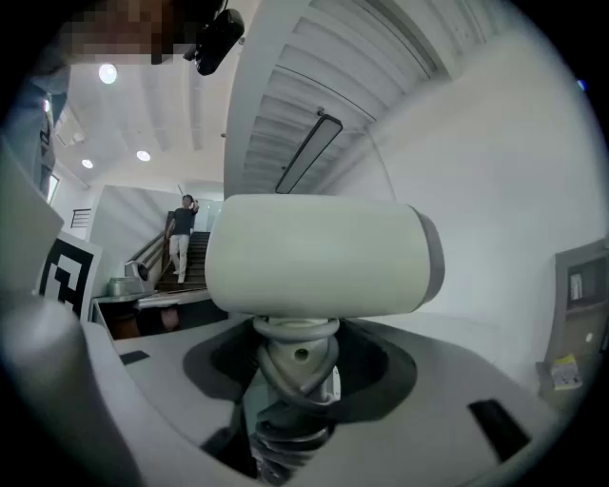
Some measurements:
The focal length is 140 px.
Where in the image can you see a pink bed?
I can't find the pink bed in this picture.
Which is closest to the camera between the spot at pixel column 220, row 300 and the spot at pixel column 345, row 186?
The spot at pixel column 220, row 300.
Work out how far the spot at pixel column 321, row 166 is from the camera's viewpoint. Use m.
1.9 m.
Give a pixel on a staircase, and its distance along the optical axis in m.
column 190, row 272, 2.5 m
